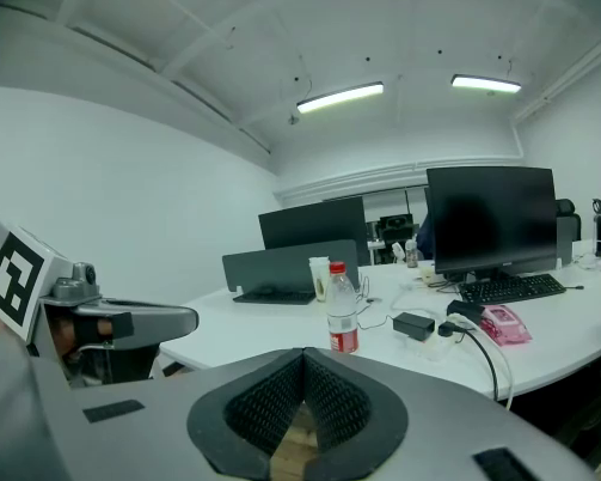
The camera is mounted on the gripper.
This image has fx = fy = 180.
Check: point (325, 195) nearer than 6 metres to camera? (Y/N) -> Y
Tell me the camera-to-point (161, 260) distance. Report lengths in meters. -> About 1.4 metres
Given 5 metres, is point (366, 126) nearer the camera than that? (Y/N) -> Y
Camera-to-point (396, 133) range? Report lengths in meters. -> About 2.9 metres
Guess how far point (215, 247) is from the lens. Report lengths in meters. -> About 2.1 metres
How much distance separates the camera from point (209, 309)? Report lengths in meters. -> About 0.9 metres
